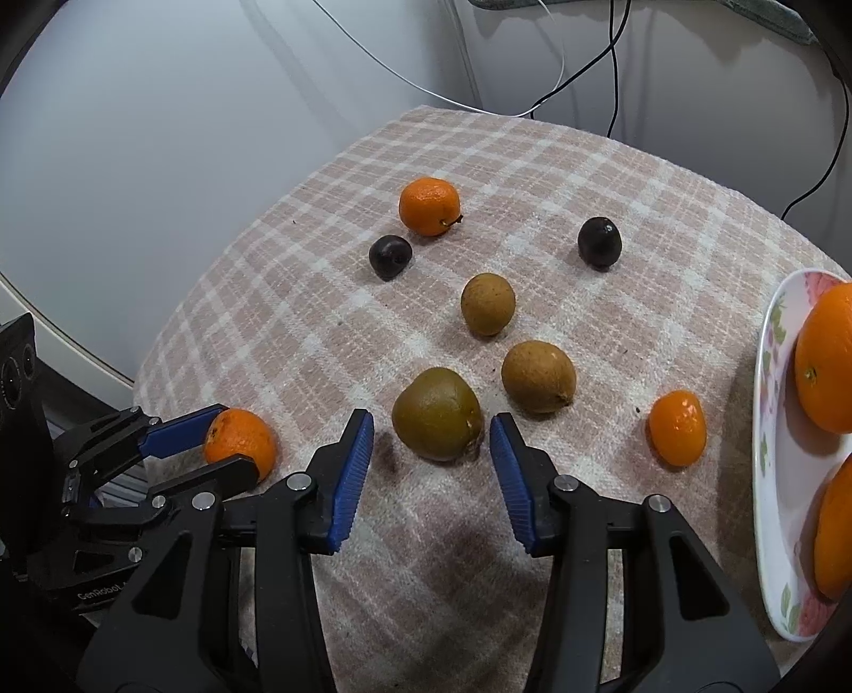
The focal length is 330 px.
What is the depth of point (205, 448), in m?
0.125
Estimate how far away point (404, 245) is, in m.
0.183
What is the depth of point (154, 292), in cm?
24.9
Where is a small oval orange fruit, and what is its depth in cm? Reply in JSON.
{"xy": [677, 435], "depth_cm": 8.7}
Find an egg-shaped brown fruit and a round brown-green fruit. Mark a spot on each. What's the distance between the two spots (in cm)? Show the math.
Egg-shaped brown fruit: pixel (539, 376), depth: about 11.0 cm
Round brown-green fruit: pixel (437, 413), depth: about 10.9 cm
Gap across the image: about 3.8 cm
Depth gap = 11.0 - 10.9 = 0.1 cm
Straight-line distance = sqrt(gap across the image^2 + depth gap^2) = sqrt(3.8^2 + 0.1^2) = 3.8 cm
